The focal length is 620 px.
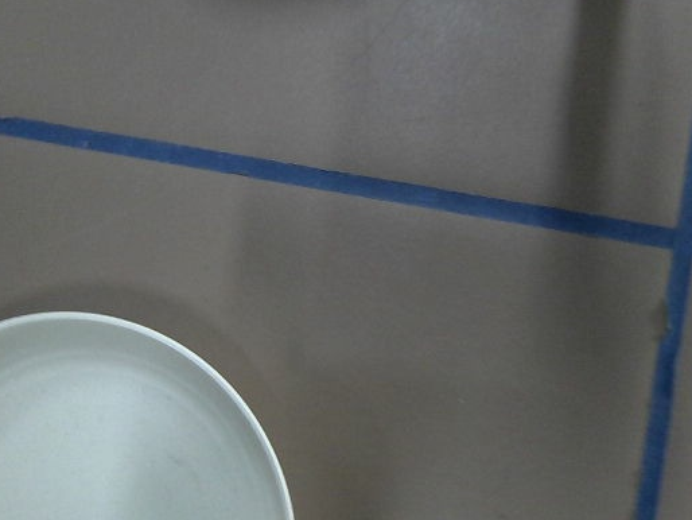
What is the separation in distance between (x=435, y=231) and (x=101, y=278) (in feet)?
0.529

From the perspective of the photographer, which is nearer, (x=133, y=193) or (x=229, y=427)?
(x=229, y=427)

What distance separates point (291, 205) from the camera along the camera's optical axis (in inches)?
11.68

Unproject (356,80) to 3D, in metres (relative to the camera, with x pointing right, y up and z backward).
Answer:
(0.005, 0.085, -0.299)

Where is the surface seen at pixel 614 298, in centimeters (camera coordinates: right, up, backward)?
(12.3, -1.8, -28.5)

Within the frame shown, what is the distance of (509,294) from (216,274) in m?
0.138

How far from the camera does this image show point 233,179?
11.78 inches

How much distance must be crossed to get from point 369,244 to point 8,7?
0.214 meters

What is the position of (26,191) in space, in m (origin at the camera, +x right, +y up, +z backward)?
(-0.155, 0.033, -0.305)

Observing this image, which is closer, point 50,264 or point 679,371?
point 679,371

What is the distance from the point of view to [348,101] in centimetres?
29.9

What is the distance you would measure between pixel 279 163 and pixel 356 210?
0.043m

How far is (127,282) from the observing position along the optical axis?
0.984ft

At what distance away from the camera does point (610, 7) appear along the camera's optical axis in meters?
0.295

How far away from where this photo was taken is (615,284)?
0.285 meters

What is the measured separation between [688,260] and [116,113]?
0.912 feet

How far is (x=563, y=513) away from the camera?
0.915 ft

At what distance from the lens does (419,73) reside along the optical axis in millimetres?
298

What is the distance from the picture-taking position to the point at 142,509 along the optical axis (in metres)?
0.290

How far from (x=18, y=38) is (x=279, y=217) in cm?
15.8

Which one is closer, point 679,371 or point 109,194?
point 679,371
